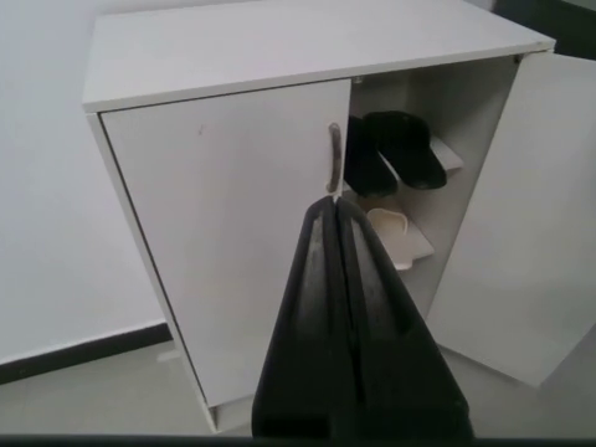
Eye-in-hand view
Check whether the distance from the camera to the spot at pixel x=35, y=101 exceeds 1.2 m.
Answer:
no
